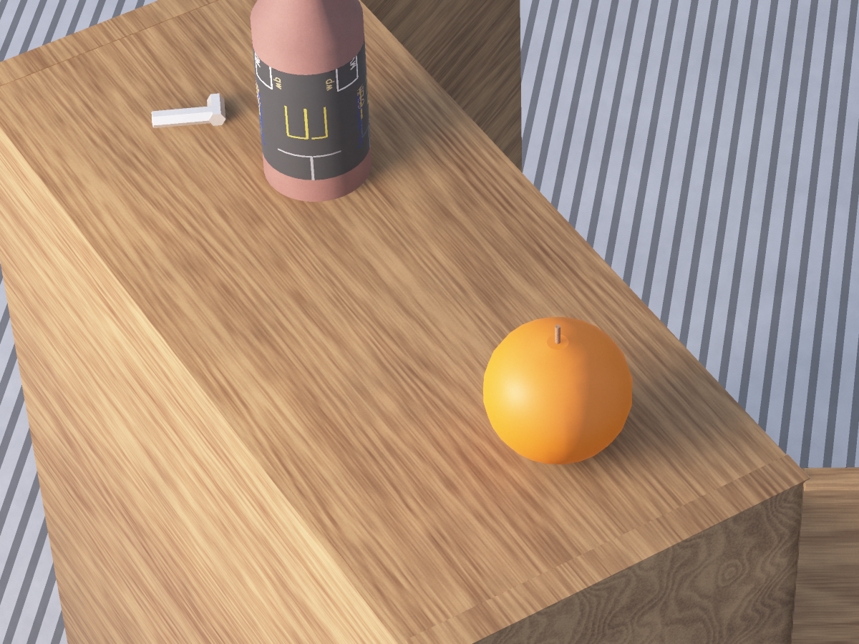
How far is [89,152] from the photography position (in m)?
1.624

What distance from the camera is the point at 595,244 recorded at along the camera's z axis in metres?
2.614

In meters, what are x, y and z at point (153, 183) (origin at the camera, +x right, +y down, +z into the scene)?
(-0.141, -0.071, 1.606)

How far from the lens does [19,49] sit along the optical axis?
9.231ft

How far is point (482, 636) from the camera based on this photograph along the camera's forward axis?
1389 mm

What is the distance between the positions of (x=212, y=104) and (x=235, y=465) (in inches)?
8.91

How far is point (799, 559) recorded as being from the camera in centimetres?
148.1

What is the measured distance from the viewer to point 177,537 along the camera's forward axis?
1.651 m

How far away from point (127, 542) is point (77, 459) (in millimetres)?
61

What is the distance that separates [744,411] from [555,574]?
0.135 metres

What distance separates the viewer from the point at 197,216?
1588mm

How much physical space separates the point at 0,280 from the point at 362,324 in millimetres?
1123

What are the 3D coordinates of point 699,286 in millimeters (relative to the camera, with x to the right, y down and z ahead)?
(222, -29, 2575)

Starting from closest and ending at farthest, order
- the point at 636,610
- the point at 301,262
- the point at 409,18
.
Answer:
the point at 636,610, the point at 301,262, the point at 409,18

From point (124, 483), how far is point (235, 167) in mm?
202

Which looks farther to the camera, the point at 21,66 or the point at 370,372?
the point at 21,66

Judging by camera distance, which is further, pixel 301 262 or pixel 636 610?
pixel 301 262

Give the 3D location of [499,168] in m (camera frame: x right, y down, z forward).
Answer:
(0.036, -0.079, 1.606)

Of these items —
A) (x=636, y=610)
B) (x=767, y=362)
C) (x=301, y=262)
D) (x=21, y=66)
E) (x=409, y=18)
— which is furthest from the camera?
(x=767, y=362)

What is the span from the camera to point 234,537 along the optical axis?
5.101 feet

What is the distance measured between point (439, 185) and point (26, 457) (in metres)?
0.939

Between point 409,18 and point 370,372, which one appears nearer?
point 370,372

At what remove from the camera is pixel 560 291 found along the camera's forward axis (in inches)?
60.69
